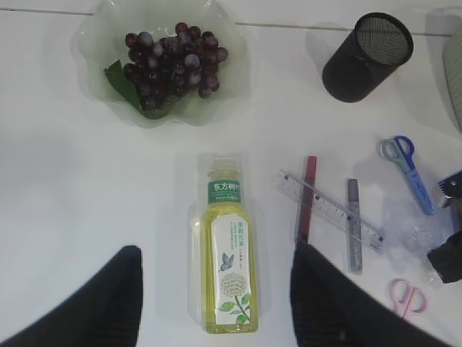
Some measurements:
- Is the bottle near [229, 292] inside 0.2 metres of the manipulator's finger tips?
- no
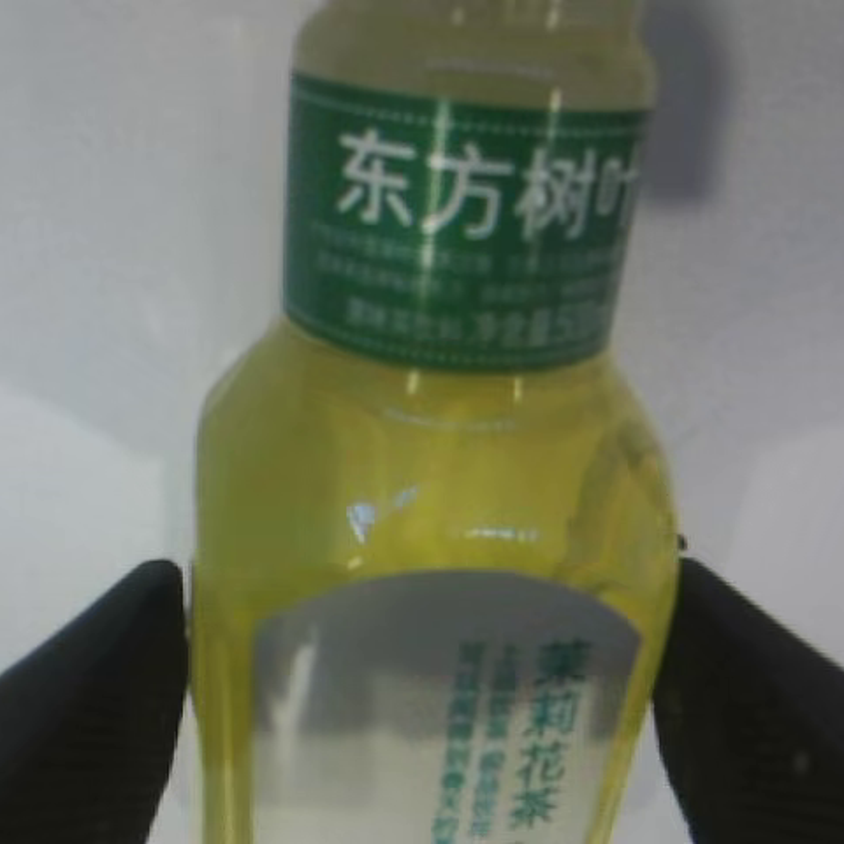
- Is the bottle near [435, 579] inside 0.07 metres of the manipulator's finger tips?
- yes
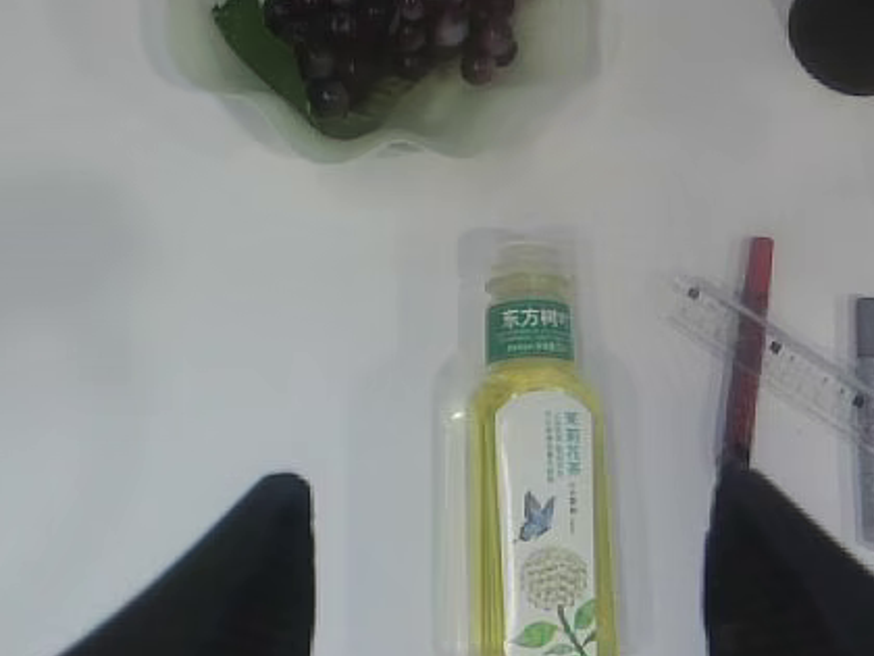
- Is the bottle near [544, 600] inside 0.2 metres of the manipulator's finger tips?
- no
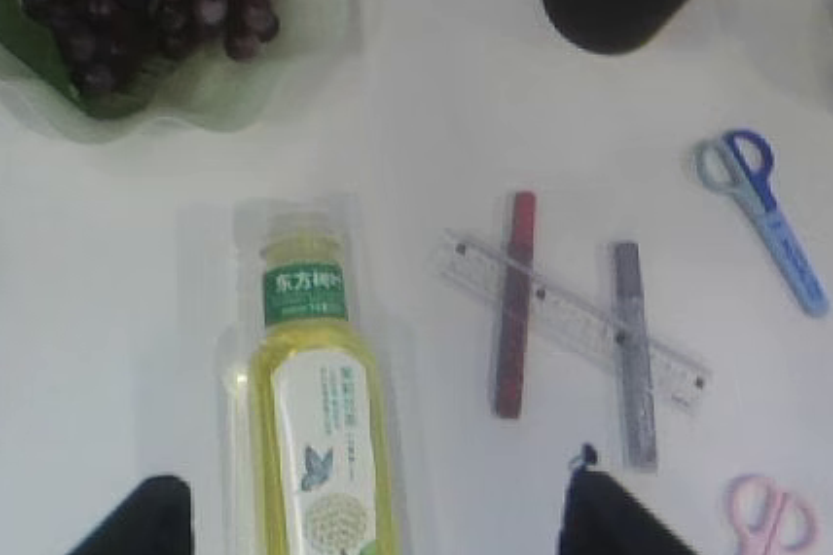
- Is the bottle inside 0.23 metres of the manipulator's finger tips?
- no
